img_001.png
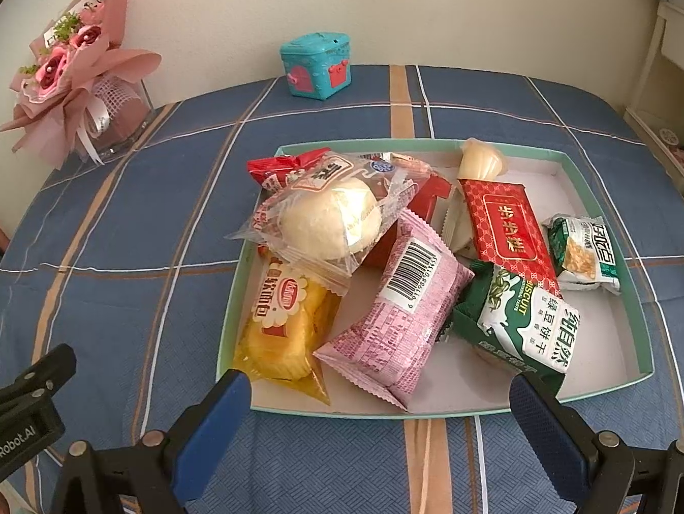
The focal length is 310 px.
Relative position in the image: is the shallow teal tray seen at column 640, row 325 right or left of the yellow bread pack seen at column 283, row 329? right
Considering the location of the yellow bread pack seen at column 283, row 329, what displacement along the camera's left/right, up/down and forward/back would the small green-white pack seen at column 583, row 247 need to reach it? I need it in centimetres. left by 20.6 / down by 5.0 / back by 4.4
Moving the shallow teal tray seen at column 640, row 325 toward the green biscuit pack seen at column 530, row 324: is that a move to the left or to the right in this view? left
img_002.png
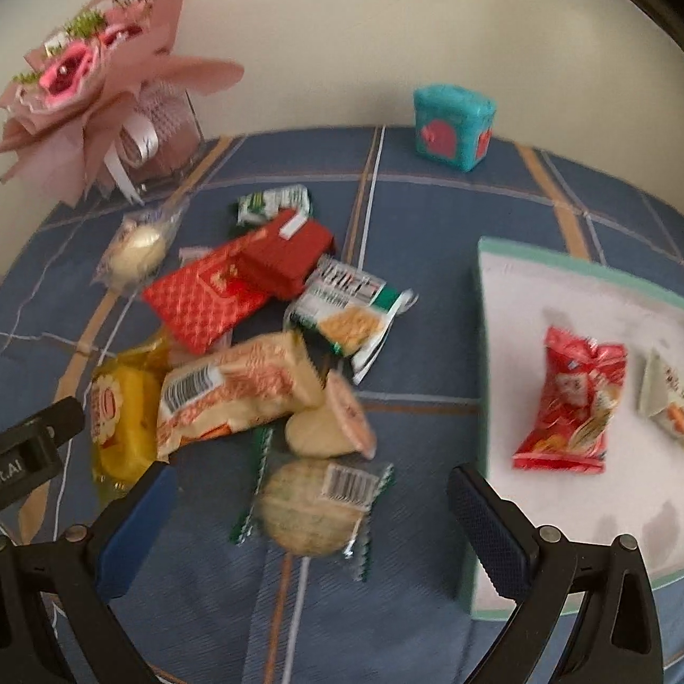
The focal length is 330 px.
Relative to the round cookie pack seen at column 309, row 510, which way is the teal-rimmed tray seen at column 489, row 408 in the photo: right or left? right
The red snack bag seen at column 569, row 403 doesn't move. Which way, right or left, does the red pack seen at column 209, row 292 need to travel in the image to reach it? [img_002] right
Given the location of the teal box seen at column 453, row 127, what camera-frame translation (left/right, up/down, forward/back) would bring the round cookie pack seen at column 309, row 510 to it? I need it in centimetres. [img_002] right by 14.6 / up by 31.2 / forward by 9.3
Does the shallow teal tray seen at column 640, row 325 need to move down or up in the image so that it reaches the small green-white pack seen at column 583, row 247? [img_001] up
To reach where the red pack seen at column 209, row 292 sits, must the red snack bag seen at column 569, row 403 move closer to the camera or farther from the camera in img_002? farther
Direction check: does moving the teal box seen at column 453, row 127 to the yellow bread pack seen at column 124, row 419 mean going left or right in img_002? left
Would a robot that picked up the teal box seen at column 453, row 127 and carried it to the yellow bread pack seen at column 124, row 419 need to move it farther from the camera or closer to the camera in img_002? closer
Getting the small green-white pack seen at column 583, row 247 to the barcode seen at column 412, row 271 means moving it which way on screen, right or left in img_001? left
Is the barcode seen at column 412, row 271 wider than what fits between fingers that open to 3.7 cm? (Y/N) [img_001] N
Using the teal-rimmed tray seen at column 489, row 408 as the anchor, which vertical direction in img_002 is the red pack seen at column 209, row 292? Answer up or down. up
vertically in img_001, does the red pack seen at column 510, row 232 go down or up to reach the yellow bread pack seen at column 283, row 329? down
